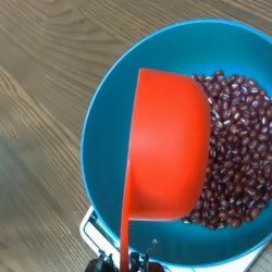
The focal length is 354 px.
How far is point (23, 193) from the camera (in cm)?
44.0
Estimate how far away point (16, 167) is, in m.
0.453
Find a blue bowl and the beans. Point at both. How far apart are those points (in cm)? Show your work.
Blue bowl: at (109, 99), depth ≈ 28.4 cm
Beans: at (249, 158), depth ≈ 26.0 cm
Gap across the image ≈ 11.5 cm
Depth gap = 28.4 - 26.0 = 2.4 cm
Total distance = √(gap across the image² + depth gap²) = √(11.5² + 2.4²) = 11.7 cm
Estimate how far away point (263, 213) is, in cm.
25.4
